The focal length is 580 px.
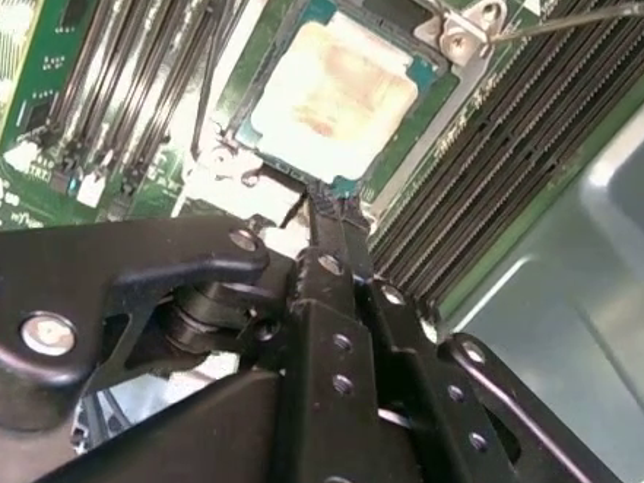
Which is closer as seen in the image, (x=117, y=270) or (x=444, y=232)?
(x=117, y=270)

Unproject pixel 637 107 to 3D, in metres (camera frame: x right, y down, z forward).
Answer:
(0.104, -0.045, 0.200)

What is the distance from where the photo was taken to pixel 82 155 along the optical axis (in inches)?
7.48

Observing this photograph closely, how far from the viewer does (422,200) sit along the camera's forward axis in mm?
212

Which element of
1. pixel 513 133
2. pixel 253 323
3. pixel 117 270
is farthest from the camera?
pixel 513 133

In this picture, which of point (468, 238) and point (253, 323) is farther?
point (468, 238)

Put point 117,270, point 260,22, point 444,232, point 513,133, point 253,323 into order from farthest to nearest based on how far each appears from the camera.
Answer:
point 444,232
point 513,133
point 260,22
point 253,323
point 117,270

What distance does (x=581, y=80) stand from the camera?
0.625ft

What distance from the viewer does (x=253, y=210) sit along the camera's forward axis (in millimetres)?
206

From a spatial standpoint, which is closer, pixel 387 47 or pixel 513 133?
pixel 387 47

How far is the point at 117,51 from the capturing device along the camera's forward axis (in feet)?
0.584

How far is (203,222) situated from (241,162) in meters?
0.087

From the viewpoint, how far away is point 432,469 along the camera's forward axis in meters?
0.082

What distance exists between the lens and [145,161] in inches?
7.84

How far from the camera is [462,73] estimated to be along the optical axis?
188mm

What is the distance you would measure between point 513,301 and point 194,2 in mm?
150

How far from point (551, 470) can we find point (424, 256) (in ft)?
0.425

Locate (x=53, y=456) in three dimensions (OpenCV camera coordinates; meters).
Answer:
(-0.031, 0.025, 0.064)

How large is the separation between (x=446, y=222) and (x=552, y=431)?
11.8 cm

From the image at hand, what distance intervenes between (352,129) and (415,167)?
0.096ft

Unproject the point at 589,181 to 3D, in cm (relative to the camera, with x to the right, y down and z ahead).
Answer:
(9.3, -2.1, 20.9)

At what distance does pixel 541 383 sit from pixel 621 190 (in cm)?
6.9

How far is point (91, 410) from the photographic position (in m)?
0.211
